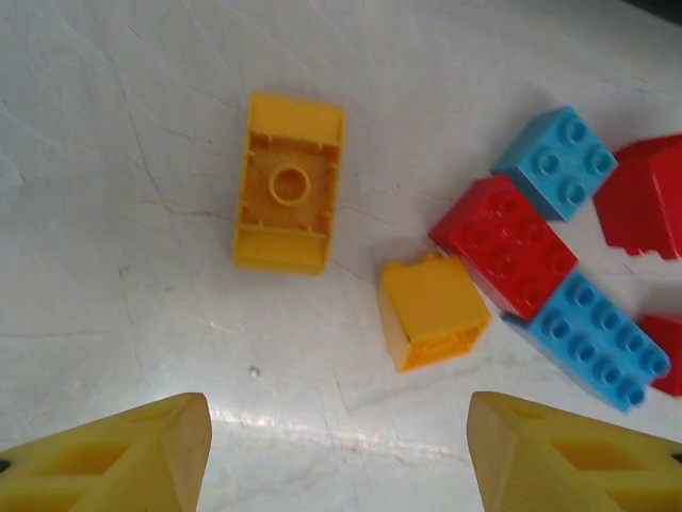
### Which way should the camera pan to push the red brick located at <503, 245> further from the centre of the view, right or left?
left

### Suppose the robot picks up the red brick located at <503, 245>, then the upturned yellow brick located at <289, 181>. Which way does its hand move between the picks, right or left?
left

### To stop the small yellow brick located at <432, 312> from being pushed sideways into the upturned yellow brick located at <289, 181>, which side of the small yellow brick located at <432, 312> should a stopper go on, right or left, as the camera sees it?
left

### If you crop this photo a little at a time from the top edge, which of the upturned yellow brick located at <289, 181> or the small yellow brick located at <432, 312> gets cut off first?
the upturned yellow brick

